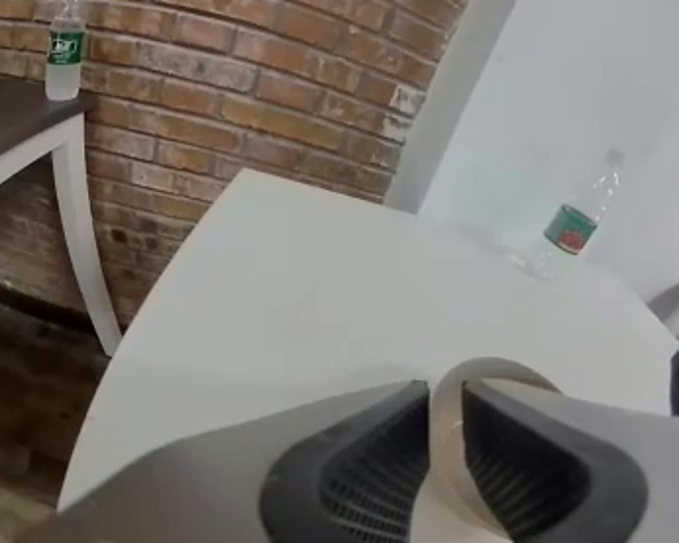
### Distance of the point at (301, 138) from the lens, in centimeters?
53.4 cm.

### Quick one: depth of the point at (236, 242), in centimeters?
27.8 cm.

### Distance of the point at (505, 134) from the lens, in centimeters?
34.4 cm.

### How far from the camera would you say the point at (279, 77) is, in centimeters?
46.5 cm.

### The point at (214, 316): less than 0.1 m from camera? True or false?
False.

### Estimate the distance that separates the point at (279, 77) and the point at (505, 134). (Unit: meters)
0.391 m.

